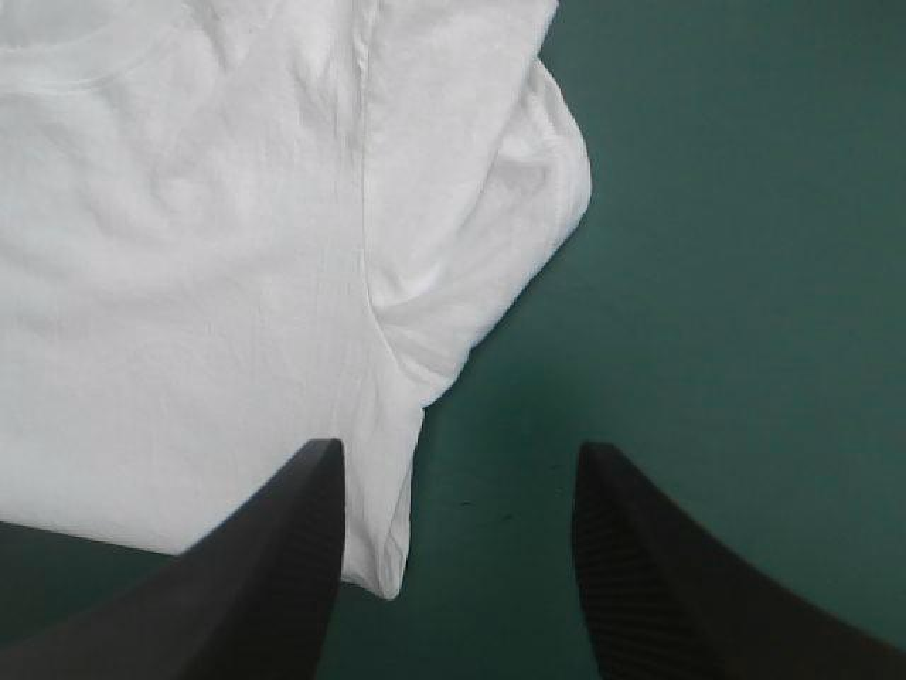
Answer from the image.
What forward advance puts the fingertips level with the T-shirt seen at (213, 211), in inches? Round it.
~9 inches
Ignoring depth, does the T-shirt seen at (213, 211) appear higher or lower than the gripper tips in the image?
higher
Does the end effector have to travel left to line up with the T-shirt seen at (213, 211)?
yes
